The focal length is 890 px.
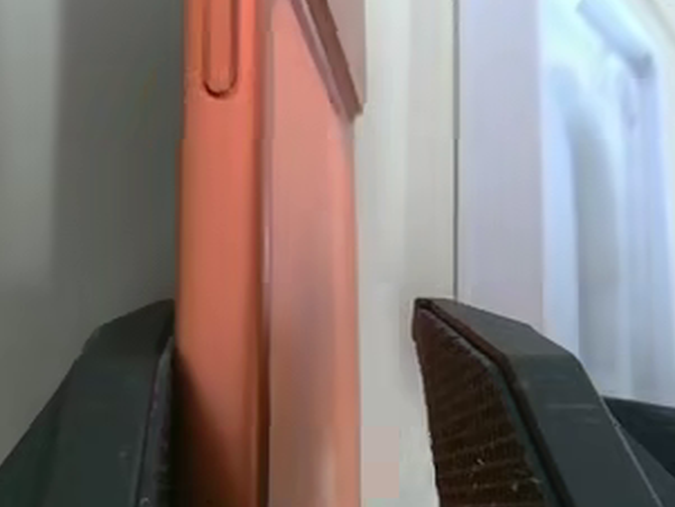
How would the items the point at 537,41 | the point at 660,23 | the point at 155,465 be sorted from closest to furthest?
1. the point at 155,465
2. the point at 537,41
3. the point at 660,23

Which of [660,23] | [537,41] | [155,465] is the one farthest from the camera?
[660,23]

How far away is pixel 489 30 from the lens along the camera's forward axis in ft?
0.731

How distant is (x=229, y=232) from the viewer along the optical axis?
76 millimetres

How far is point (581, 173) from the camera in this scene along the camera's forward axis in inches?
10.68

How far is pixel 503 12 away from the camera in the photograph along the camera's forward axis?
0.222m

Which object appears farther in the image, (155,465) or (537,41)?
(537,41)

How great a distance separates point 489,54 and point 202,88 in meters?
0.154

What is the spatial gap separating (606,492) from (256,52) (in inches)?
1.79

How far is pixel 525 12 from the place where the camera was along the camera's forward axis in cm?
21.9

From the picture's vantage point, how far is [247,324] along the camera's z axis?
7.5cm

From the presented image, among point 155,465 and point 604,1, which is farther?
point 604,1

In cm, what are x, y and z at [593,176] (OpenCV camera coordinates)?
(7.6, -2.3, 27.8)

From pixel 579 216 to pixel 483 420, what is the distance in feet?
0.646

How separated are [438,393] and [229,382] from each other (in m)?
0.031

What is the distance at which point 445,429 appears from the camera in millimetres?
95

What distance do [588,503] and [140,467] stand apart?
3.2 cm

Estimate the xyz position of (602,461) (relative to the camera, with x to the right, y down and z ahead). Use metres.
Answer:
(0.019, 0.015, 0.069)

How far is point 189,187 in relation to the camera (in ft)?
0.254

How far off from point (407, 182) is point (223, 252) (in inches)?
4.90

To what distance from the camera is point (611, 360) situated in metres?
0.275

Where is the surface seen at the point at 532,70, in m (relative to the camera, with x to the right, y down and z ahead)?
(0.045, -0.043, 0.215)
